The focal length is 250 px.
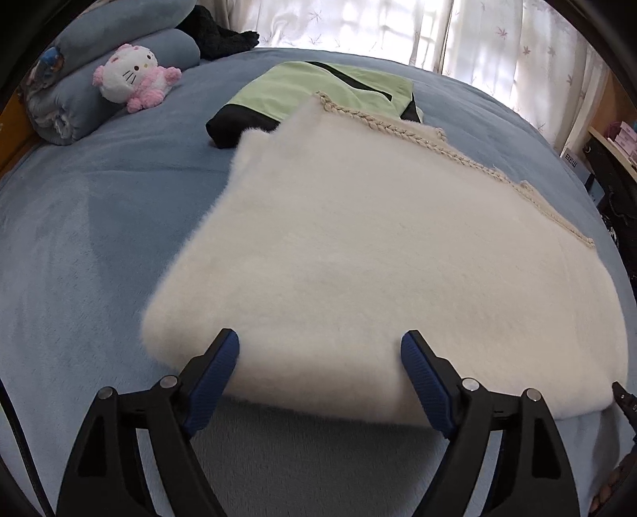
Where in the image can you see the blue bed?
(80,259)

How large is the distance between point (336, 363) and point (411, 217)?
12.5 cm

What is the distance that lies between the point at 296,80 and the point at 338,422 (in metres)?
0.433

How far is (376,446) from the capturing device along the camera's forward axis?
4.24 inches

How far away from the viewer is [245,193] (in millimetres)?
166

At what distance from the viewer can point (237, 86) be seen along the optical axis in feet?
1.283

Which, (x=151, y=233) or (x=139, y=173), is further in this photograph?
(x=139, y=173)

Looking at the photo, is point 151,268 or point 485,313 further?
point 151,268

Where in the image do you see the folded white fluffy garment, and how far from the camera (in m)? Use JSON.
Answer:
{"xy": [358, 247], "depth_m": 0.152}

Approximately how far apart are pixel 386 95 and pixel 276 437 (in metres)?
0.443

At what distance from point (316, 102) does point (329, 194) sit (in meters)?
0.161

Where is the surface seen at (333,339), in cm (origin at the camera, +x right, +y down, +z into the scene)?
(0.8, 3.3, 11.3)

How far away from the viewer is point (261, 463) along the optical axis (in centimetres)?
9.8

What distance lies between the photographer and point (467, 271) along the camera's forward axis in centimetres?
15.3

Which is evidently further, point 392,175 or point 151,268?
point 392,175

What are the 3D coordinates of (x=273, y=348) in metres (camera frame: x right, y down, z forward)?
(-0.020, 0.036, 0.108)

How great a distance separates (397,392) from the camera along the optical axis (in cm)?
10.2

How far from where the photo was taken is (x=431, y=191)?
0.642 feet

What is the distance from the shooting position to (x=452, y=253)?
16.1cm
